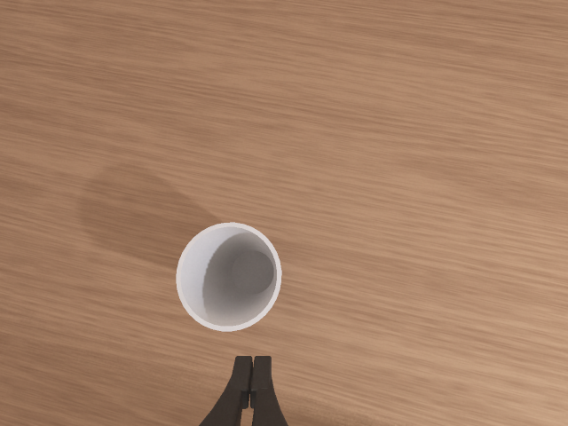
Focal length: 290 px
Please give distance of the cup at (228,277) from point (274,114). Report lengths in metres. A rough figure will do. Answer in JSON.
Answer:
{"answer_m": 0.18}
Guess how far the cup at (228,277) is from the lens. Report lengths in metres. A rough figure will do. Answer in JSON.
Answer:
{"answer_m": 0.28}
How far is it from point (91,157) over to point (464,218), in metres? A rough figure will do. Answer in JSON.
Answer:
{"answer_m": 0.40}
Calculate the distance from point (10,302) to point (563,85). Report lengths in metres. A rough figure will do. Answer in JSON.
Answer:
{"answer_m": 0.63}
